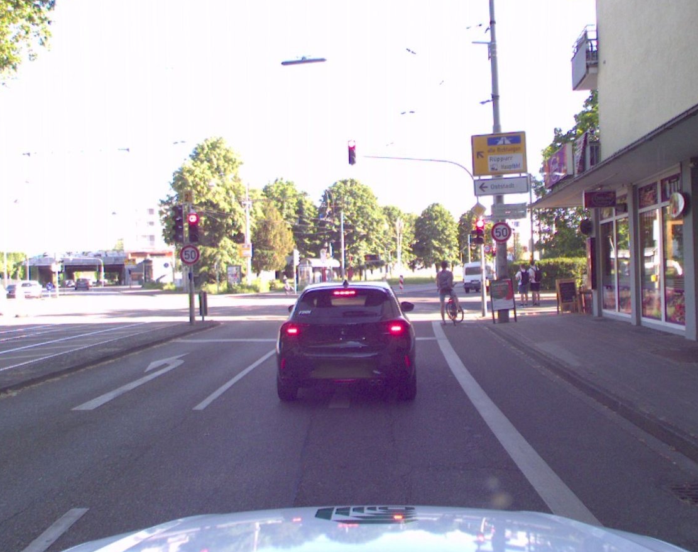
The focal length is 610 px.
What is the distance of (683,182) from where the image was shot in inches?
425

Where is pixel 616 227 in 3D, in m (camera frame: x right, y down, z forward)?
(6.67, -1.19, 15.10)

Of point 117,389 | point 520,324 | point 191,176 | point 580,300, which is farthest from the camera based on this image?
point 191,176

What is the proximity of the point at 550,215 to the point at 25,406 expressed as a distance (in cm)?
3677

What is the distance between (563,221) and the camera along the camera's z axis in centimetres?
3996

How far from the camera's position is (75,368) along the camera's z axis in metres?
9.93

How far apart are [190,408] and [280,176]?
7194 centimetres

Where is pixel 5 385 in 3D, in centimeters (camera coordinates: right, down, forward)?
(-456, 143, 817)

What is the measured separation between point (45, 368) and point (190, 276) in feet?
190

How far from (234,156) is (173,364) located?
5235 cm

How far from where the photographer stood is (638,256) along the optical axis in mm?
13498

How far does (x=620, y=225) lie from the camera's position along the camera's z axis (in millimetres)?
15055

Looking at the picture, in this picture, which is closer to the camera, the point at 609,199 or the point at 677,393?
the point at 677,393

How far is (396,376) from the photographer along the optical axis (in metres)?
7.01

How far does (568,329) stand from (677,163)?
13.6 ft

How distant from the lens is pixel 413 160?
2079 centimetres

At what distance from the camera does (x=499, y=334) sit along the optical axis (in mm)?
14374

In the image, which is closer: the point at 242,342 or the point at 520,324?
the point at 242,342

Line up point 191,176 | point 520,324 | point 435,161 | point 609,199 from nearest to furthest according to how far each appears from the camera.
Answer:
point 609,199
point 520,324
point 435,161
point 191,176

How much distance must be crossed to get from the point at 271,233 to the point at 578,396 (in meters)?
57.0

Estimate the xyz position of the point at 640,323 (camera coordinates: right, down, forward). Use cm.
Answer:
(652, 105, 1352)

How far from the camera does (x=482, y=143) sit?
1751 centimetres

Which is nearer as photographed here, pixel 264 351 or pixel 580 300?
pixel 264 351
